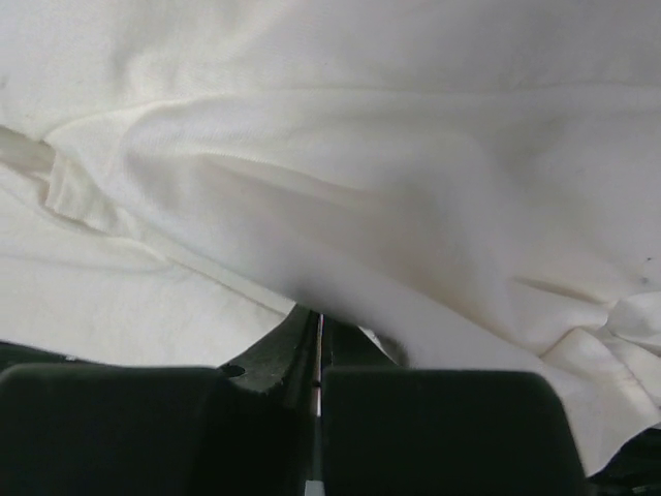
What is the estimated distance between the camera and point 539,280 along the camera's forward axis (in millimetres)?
144

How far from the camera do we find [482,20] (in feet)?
0.30

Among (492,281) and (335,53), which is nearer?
(335,53)

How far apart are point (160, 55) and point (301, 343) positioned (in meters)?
0.07

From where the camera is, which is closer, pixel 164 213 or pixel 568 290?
pixel 164 213

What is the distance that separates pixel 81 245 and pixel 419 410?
0.454 feet

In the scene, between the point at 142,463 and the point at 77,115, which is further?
the point at 77,115

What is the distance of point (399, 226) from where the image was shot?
130 millimetres

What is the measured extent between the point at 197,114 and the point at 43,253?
0.08 metres

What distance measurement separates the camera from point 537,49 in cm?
9.8

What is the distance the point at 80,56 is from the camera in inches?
3.61

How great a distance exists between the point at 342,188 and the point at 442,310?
57 millimetres

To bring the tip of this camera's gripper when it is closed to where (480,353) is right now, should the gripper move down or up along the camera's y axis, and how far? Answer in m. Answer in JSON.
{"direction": "down", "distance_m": 0.021}

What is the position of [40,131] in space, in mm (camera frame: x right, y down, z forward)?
(-79, -30, 107)

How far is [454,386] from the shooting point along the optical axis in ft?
0.11

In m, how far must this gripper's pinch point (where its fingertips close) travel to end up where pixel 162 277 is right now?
0.06

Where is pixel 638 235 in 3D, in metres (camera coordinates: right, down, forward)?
(0.099, -0.004, 0.133)

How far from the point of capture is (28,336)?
0.524 ft

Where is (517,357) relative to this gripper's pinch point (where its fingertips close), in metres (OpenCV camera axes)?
(0.074, 0.024, 0.005)

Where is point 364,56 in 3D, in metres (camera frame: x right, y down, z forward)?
(0.006, -0.046, 0.097)

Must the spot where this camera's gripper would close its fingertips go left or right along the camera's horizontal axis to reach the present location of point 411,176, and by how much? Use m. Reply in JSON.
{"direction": "right", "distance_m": 0.026}

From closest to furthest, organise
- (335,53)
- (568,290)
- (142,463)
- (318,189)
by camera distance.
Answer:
(142,463)
(335,53)
(318,189)
(568,290)

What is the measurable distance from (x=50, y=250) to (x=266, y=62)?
0.331 ft

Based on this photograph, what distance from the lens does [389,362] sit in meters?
0.08

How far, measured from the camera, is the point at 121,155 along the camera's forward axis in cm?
10.4

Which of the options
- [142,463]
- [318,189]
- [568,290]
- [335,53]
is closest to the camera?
[142,463]

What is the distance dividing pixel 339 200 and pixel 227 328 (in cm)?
7.1
